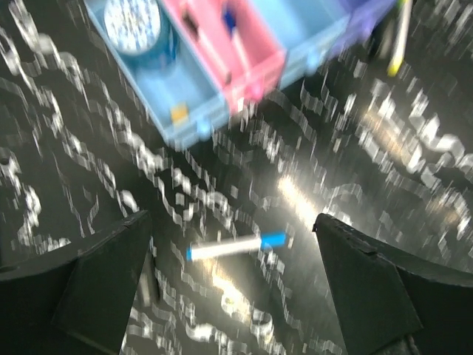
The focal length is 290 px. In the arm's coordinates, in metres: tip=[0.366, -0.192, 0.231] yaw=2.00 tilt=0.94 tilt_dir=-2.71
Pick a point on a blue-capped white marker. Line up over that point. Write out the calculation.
Blue-capped white marker: at (248, 243)
Where the gripper would land: (236, 207)
Gap right in the picture ≈ 0.016 m
Gap up in the picture ≈ -0.045 m
Picture right, in the arm's axes = (cos(yaw), sin(yaw)) = (cos(2.00), sin(2.00)) = (-0.416, 0.909)
Picture up, in the arm's axes = (-sin(yaw), cos(yaw)) = (-0.909, -0.416)
Move = gap right × picture right + gap up × picture up = 0.016 × (-0.416, 0.909) + (-0.045) × (-0.909, -0.416) = (0.034, 0.033) m
Target = tip + move = (0.366, -0.192) + (0.034, 0.033) = (0.400, -0.159) m
Length of the move = √(0.034² + 0.033²) = 0.047 m
Lined up already (within 0.02 m)? 0.047 ≥ 0.02, so no
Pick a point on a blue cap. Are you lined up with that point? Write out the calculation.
Blue cap: at (275, 239)
Where the gripper would land: (236, 207)
Gap right in the picture ≈ 0.050 m
Gap up in the picture ≈ -0.040 m
Picture right, in the arm's axes = (cos(yaw), sin(yaw)) = (cos(2.00), sin(2.00)) = (-0.416, 0.909)
Picture up, in the arm's axes = (-sin(yaw), cos(yaw)) = (-0.909, -0.416)
Move = gap right × picture right + gap up × picture up = 0.050 × (-0.416, 0.909) + (-0.040) × (-0.909, -0.416) = (0.016, 0.062) m
Target = tip + move = (0.366, -0.192) + (0.016, 0.062) = (0.382, -0.130) m
Length of the move = √(0.016² + 0.062²) = 0.064 m
Lined up (within 0.02 m)? 0.064 ≥ 0.02, so no
